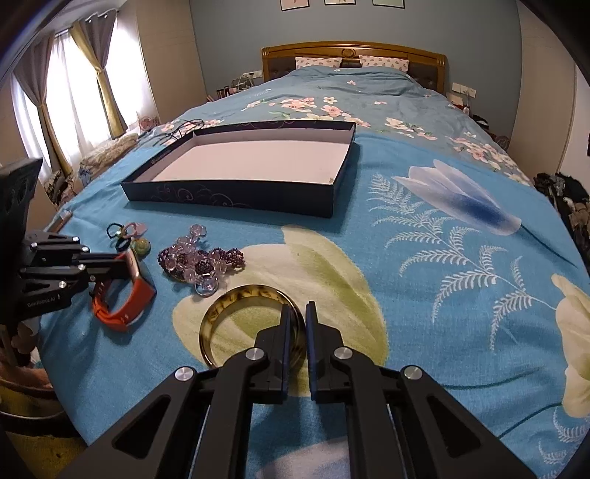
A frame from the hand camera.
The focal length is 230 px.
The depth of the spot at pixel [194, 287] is 151 millimetres.
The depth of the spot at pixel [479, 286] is 122 millimetres.
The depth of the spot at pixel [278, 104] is 632 millimetres.
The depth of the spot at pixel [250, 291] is 139 millimetres.
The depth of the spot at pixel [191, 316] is 135 millimetres.
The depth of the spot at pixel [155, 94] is 1603 millimetres.
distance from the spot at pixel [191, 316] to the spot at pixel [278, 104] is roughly 735 millimetres
